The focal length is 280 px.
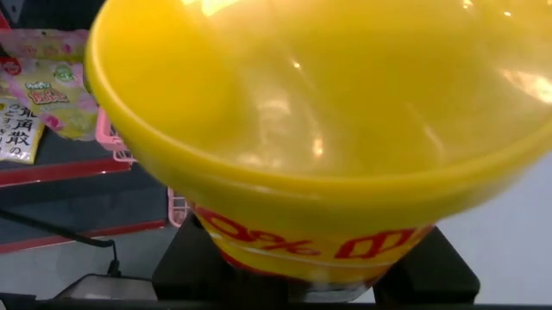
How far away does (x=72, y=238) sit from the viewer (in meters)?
0.975

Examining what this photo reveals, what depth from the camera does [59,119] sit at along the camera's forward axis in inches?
25.08

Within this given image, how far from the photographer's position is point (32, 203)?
0.991 m

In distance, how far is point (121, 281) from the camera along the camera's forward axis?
0.800 metres

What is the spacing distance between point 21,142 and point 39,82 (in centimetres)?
18.4

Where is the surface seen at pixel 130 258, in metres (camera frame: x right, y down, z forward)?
(-0.516, 0.372, 1.025)

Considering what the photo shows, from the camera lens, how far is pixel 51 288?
3.132 feet

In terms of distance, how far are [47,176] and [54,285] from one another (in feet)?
1.708

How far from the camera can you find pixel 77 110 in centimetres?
62.3

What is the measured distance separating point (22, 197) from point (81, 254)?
11.24 inches

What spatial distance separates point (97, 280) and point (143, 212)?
271 mm

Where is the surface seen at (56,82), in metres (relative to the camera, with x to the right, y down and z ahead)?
(-0.438, -0.151, 0.571)

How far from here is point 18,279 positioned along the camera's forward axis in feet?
3.116

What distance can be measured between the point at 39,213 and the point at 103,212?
0.689 feet

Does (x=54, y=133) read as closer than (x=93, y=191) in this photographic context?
Yes

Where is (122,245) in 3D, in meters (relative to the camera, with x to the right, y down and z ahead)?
(-0.551, 0.328, 1.032)

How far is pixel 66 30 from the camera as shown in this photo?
59.7 centimetres

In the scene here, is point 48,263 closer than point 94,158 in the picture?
No

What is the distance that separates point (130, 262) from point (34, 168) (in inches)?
20.01

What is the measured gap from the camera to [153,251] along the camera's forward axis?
1043 millimetres
